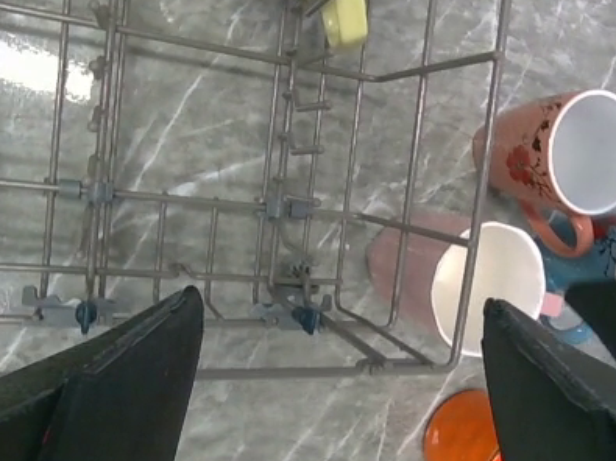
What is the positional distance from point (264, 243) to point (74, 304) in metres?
0.134

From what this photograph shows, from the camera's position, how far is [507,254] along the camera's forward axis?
0.365 metres

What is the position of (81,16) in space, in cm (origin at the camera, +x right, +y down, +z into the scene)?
(-13.0, -12.4, 36.5)

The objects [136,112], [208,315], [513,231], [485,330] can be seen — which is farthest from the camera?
[208,315]

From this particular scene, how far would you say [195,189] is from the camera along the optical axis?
0.398 m

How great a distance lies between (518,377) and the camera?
114 mm

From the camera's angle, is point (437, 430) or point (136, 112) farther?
point (437, 430)

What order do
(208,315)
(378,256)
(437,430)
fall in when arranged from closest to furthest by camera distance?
(208,315)
(378,256)
(437,430)

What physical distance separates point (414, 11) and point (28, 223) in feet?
0.954

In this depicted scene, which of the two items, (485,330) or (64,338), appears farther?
(64,338)

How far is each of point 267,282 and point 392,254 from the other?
0.087 meters

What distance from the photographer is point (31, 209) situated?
36.8 centimetres

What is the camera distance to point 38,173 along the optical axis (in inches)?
14.45

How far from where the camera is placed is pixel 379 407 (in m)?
0.464

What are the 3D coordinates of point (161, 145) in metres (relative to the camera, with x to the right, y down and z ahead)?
(-0.090, -0.052, 0.388)

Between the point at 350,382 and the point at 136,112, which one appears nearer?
the point at 136,112

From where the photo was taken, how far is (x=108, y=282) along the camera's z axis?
1.273 feet

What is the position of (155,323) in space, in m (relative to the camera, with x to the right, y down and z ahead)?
(-0.030, 0.018, 0.124)

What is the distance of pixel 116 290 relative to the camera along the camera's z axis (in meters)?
0.389

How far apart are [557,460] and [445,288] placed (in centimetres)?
25.6

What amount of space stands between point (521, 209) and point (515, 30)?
0.466 ft

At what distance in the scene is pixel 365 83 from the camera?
43.1 centimetres

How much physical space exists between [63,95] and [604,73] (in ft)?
1.388
